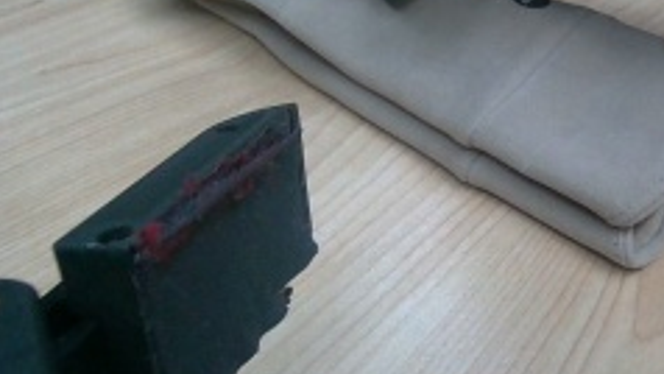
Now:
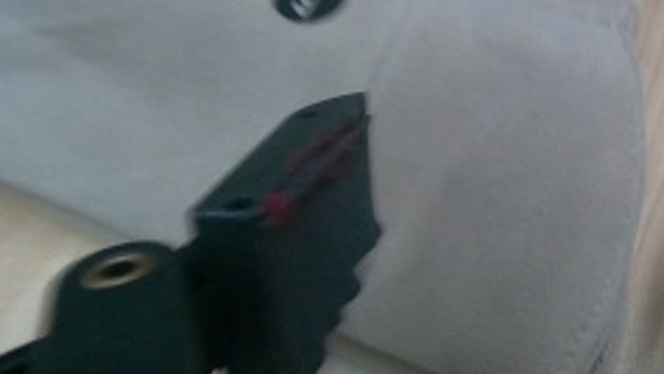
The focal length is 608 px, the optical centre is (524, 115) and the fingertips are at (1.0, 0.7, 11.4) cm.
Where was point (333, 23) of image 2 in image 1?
[540, 11]
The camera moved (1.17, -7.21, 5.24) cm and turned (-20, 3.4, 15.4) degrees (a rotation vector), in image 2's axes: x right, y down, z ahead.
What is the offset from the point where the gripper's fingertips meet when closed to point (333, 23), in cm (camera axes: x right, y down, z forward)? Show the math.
Same point in image 1: (540, 11)
Lens distortion: small
Without the rotation = (540, 11) rotated by (20, -3.4, -15.4) degrees = (440, -225)
Parallax in y = -225 - 23 = -248 px
Pixels from centre = -225 - 115 = -340 px
Depth = (focal length · move down - pixels from centre · move ahead) / parallax = (608 · (-7.21) - (-340) · 5.24) / (-248) = (-4383.68 - (-1781.6)) / (-248) = -2602.08 / (-248) = 10.5 cm
Right of the camera = (x - centre x) · depth / focal length = (333 - 524) · 10.5 / 608 = -3.3 cm
Down from the camera = (y - centre y) · depth / focal length = (23 - 115) · 10.5 / 608 = -1.6 cm
From the fingertips = (right, down, depth) - fingertips = (-3.3, -1.6, 10.5) - (1.0, 0.7, 11.4) = (-4.3, -2.3, -0.9) cm
Between the fingers? no
